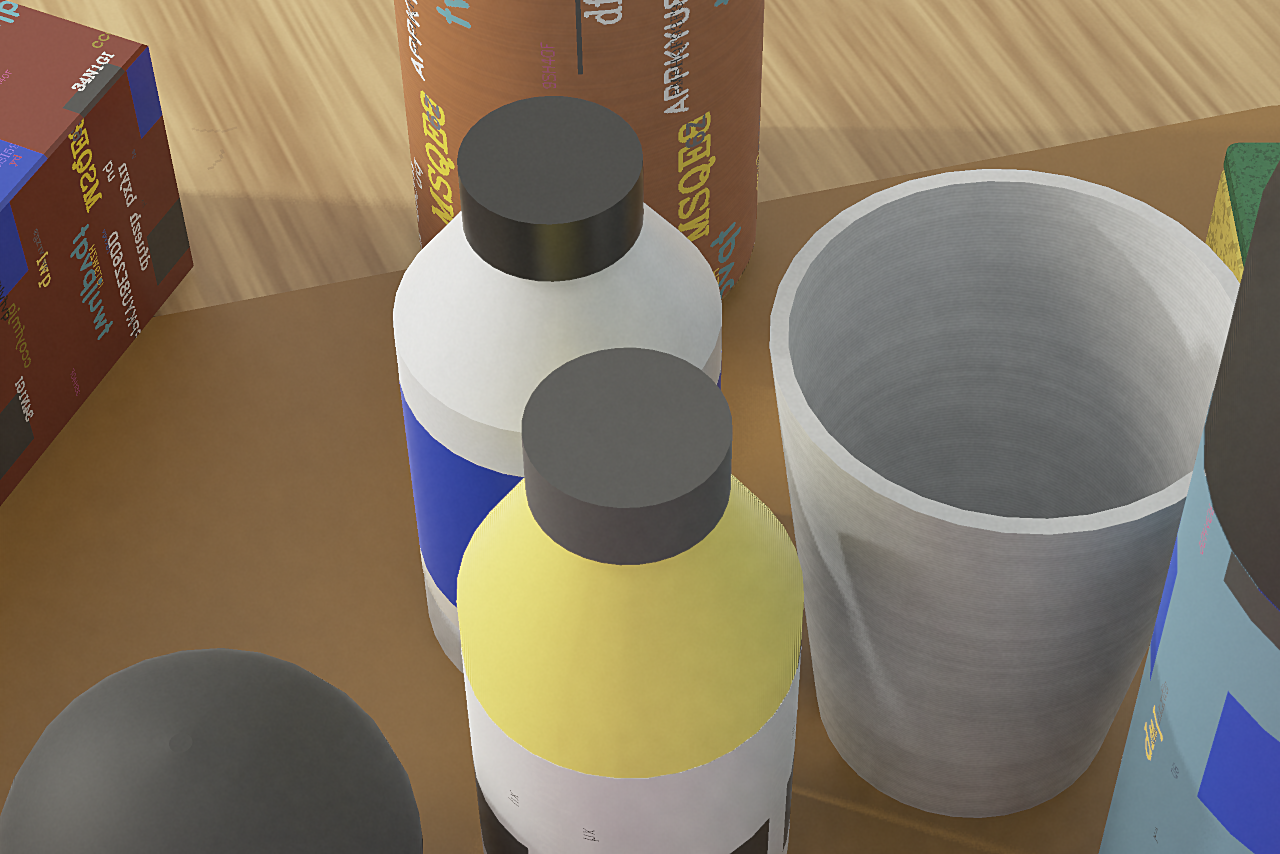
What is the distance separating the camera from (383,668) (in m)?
0.48

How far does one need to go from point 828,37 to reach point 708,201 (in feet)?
0.35

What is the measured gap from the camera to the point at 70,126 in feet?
1.60

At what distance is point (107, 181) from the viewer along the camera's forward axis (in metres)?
0.51

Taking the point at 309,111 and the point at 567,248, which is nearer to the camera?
the point at 567,248

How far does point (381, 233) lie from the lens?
1.833 ft

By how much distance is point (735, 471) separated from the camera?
513mm

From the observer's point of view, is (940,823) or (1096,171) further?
(1096,171)

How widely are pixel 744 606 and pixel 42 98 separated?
0.661 ft

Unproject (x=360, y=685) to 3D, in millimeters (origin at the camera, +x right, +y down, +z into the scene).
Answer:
(-53, 49, 479)

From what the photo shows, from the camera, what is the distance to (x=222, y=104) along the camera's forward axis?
23.10 inches

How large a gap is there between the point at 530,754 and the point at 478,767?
2.8 centimetres

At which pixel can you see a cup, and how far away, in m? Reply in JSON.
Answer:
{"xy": [997, 411], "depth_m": 0.460}

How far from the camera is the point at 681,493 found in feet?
1.14

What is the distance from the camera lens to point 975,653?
408mm

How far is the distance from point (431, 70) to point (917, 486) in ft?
0.41

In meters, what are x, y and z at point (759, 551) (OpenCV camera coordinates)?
(0.018, 0.019, 0.374)

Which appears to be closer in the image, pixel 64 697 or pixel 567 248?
pixel 567 248
